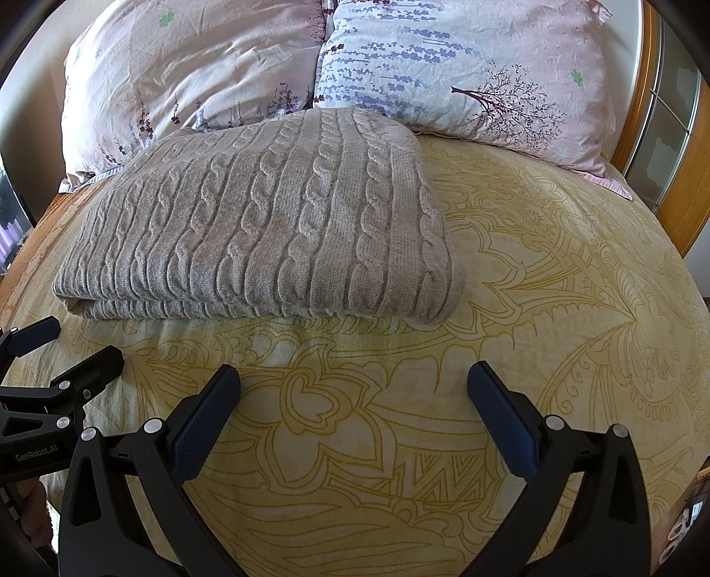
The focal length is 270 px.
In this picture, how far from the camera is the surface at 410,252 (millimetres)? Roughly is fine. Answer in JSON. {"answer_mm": 112}
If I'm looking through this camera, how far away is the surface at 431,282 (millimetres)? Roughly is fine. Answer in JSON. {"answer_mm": 105}
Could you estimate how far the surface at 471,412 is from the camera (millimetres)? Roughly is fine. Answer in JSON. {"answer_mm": 103}
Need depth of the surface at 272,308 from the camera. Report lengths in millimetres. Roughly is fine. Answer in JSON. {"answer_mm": 115}
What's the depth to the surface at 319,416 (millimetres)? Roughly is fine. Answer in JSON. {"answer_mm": 104}
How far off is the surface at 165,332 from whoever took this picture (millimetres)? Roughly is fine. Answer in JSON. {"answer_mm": 125}
